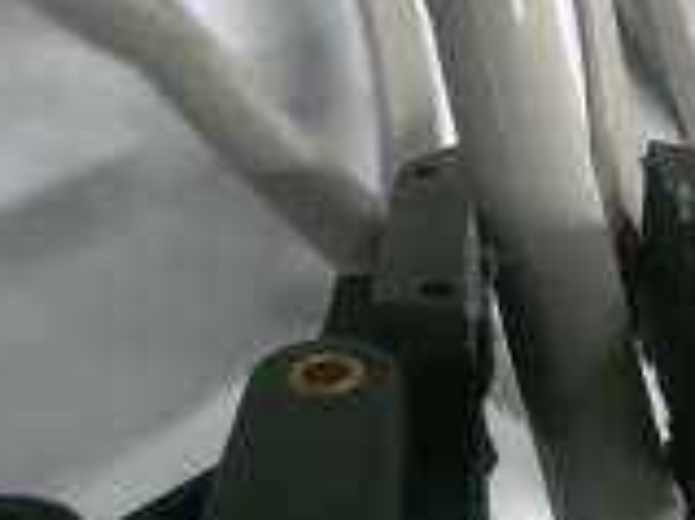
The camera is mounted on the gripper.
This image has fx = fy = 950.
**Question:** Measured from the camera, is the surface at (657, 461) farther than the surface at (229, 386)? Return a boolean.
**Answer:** False

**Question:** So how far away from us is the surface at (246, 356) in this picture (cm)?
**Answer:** 12.3

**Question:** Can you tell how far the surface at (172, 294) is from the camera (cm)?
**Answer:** 11.9

